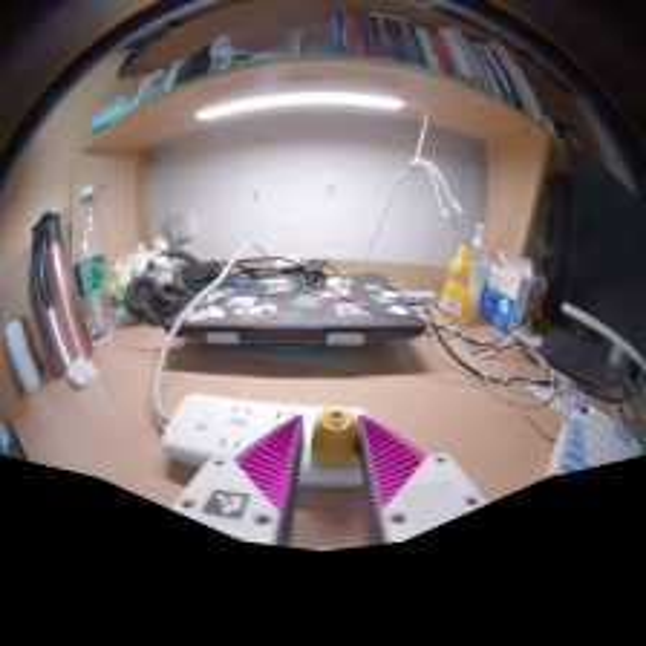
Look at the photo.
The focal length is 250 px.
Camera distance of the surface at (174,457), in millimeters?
approx. 168 mm
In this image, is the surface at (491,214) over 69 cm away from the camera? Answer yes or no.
no
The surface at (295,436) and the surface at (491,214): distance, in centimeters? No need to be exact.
approx. 65 cm
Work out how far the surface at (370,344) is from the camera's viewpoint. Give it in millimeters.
approx. 380 mm
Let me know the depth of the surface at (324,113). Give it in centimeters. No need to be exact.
approx. 53 cm
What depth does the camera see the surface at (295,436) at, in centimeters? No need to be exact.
approx. 12 cm
